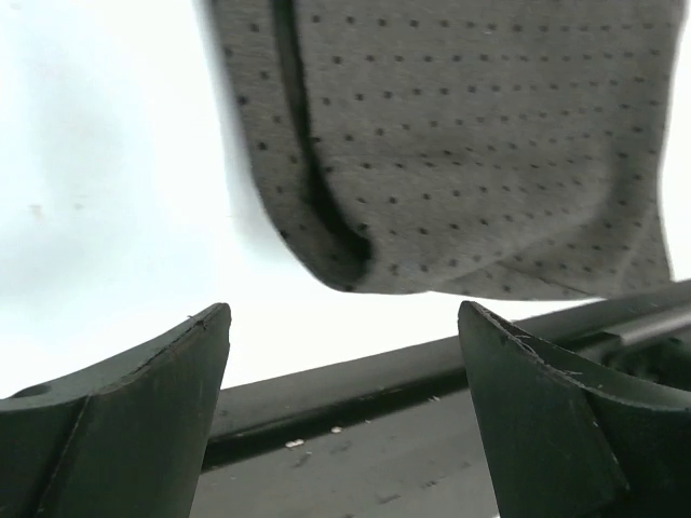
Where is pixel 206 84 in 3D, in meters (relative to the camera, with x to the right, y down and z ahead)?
(-0.067, -0.081, 0.199)

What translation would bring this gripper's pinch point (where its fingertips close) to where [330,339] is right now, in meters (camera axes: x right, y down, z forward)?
(-0.009, 0.032, 0.099)

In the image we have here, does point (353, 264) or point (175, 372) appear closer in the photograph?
point (175, 372)

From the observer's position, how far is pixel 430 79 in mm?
251

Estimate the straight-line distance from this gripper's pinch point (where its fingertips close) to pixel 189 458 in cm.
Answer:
6.7

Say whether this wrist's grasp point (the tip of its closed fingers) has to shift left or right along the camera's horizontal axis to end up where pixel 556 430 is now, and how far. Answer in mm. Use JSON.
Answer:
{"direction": "right", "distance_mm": 42}

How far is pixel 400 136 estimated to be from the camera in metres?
0.239

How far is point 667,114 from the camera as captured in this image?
0.343 meters

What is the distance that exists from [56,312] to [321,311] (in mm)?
128

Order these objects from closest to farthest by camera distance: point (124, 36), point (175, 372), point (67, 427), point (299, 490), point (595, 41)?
point (67, 427), point (175, 372), point (124, 36), point (299, 490), point (595, 41)

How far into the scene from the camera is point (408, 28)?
24.0 cm

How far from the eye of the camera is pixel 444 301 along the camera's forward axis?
288 millimetres

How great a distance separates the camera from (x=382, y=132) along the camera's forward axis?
9.19 inches

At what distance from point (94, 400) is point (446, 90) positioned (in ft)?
0.820

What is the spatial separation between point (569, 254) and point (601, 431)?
300 mm

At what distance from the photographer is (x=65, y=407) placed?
0.063 meters

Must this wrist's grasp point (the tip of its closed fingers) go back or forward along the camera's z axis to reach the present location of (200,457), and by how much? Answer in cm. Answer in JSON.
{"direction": "back", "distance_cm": 3.0}

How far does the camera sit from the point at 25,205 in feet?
0.564

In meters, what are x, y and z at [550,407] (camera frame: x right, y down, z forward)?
(0.040, 0.030, 0.083)

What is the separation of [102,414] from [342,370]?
19.3 cm

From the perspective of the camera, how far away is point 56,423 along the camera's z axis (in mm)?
60

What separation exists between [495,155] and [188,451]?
251 millimetres

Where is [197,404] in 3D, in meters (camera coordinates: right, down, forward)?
(-0.042, 0.041, 0.115)

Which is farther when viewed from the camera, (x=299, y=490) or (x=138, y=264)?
(x=299, y=490)

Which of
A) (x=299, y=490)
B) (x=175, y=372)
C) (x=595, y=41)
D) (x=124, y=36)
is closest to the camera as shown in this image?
(x=175, y=372)

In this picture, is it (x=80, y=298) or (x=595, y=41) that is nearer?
(x=80, y=298)

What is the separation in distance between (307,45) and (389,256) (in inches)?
4.42
